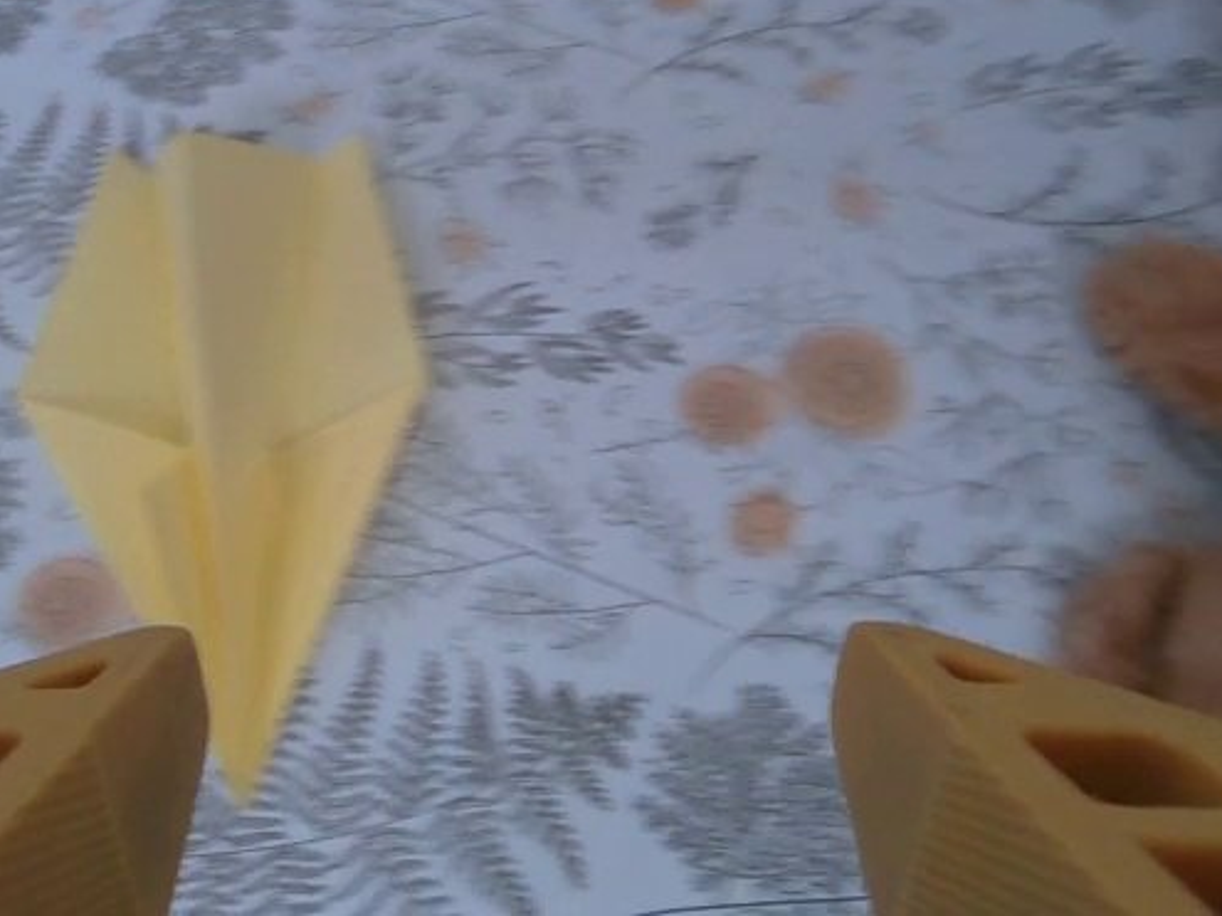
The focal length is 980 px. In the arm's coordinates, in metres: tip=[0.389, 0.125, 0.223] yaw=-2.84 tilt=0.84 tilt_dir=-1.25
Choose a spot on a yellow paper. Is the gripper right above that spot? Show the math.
Yellow paper: at (223, 386)
Spot straight below the gripper: (535, 701)
Offset right in the image ≈ -0.092 m
Offset up in the image ≈ 0.088 m
Image right, in the arm's axes = (cos(yaw), sin(yaw)) = (cos(-2.84), sin(-2.84)) = (-0.955, -0.297)
Image up, in the arm's axes = (-sin(yaw), cos(yaw)) = (0.297, -0.955)
Move = offset right * image right + offset up * image up = -0.092 * (-0.955, -0.297) + 0.088 * (0.297, -0.955) = (0.114, -0.057) m
Target = tip + move = (0.389, 0.125) + (0.114, -0.057) = (0.503, 0.068) m
Distance to move = sqrt(0.114^2 + (-0.057)^2) = 0.127 m
Lined up (within 0.02 m)? 0.127 >= 0.02, so no
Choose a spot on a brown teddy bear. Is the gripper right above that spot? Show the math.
Brown teddy bear: at (1193, 625)
Spot straight below the gripper: (535, 701)
Offset right in the image ≈ 0.178 m
Offset up in the image ≈ 0.017 m
Image right, in the arm's axes = (cos(yaw), sin(yaw)) = (cos(-2.84), sin(-2.84)) = (-0.955, -0.297)
Image up, in the arm's axes = (-sin(yaw), cos(yaw)) = (0.297, -0.955)
Move = offset right * image right + offset up * image up = 0.178 * (-0.955, -0.297) + 0.017 * (0.297, -0.955) = (-0.165, -0.069) m
Target = tip + move = (0.389, 0.125) + (-0.165, -0.069) = (0.224, 0.056) m
Distance to move = sqrt((-0.165)^2 + (-0.069)^2) = 0.179 m
Lined up (within 0.02 m)? 0.179 >= 0.02, so no
